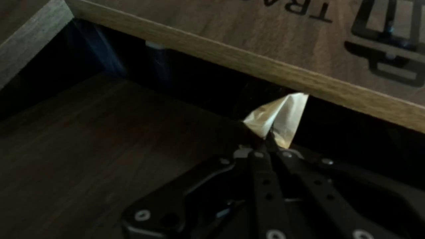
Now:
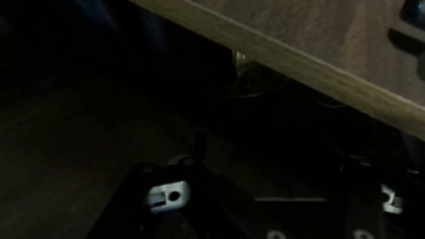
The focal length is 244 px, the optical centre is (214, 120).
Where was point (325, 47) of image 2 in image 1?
[300, 58]
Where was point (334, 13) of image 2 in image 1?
[303, 34]
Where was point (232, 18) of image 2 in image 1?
[230, 45]
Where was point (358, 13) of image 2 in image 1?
[321, 33]
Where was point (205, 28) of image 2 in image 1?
[210, 54]
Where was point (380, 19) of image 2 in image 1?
[337, 35]
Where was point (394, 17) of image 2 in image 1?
[348, 33]
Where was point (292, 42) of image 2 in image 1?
[275, 57]
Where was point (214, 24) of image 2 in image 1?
[217, 50]
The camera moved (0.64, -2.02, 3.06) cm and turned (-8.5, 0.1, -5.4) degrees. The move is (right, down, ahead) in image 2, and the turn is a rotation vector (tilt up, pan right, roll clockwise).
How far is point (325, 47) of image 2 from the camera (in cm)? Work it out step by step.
Same point in image 1: (300, 58)
Lens distortion: small
Corrected for the turn = (300, 58) rotated by (8.5, -0.1, 5.4) degrees = (311, 27)
Shift in y = 27 - 47 = -20 px
Pixels from centre = 27 - 120 = -93 px
Depth = (focal length · move down - pixels from centre · move ahead) / shift = (244 · (-2.02) - (-93) · 3.06) / (-20) = (-492.88 - (-284.58)) / (-20) = -208.3 / (-20) = 10.4 cm
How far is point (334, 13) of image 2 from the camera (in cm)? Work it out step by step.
Same point in image 1: (303, 34)
Lens distortion: small
Corrected for the turn = (303, 34) rotated by (8.5, -0.1, 5.4) degrees = (318, 0)
Shift in x = 318 - 334 = -16 px
Pixels from centre = 318 - 214 = 104 px
Depth = (focal length · move right - pixels from centre · move ahead) / shift = (244 · 0.64 - 104 · 3.06) / (-16) = (156.16 - 318.24) / (-16) = -162.08 / (-16) = 10.1 cm
